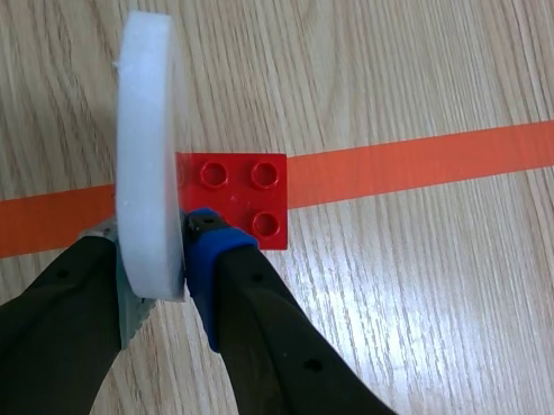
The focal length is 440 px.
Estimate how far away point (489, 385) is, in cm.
18.0
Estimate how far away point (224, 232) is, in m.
0.110
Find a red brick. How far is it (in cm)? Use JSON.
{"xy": [243, 197], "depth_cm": 16.4}
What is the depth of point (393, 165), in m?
0.181
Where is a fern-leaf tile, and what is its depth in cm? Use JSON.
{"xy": [148, 150], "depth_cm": 8.6}
